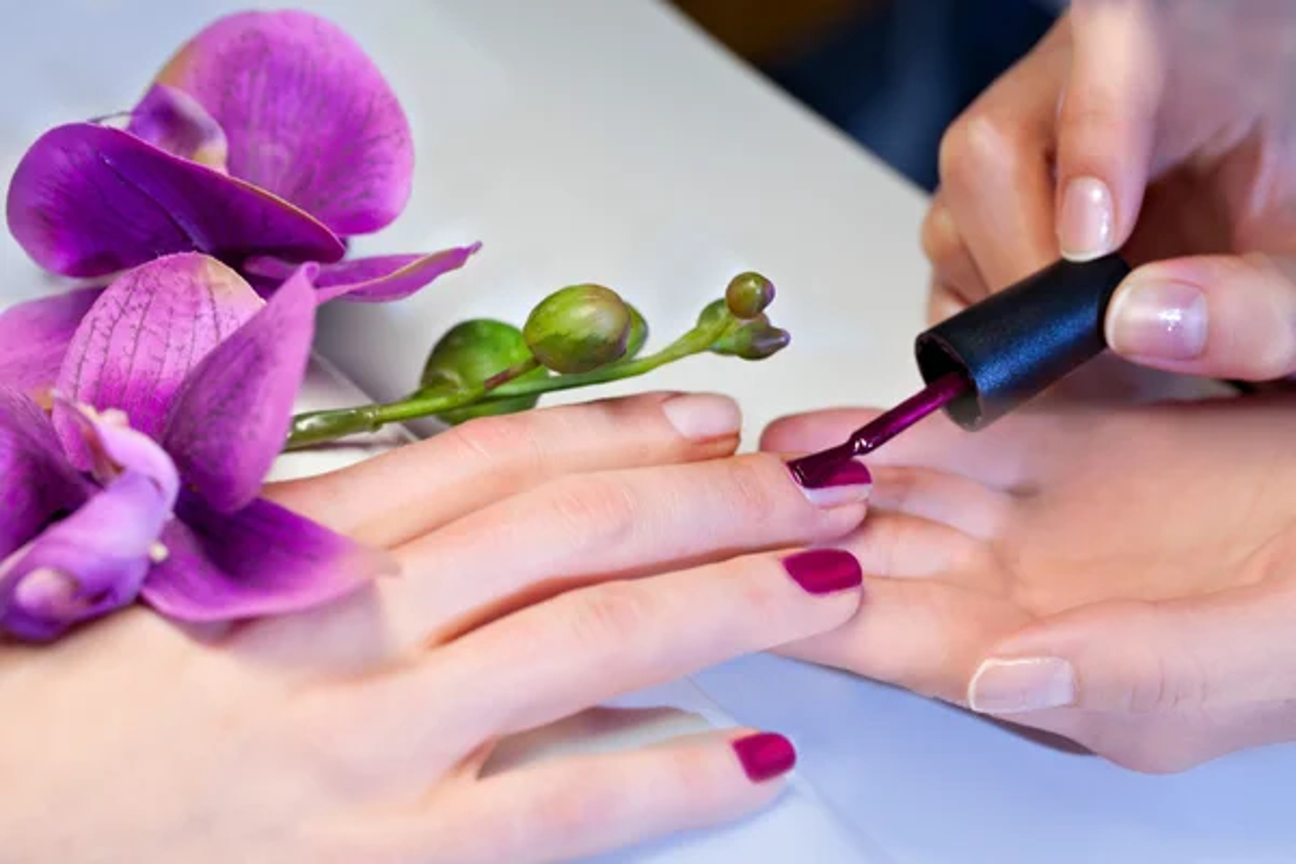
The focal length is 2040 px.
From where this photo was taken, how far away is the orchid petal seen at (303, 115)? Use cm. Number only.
31.1
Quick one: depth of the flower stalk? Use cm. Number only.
30.6
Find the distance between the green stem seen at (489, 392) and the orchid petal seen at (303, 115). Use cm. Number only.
5.2
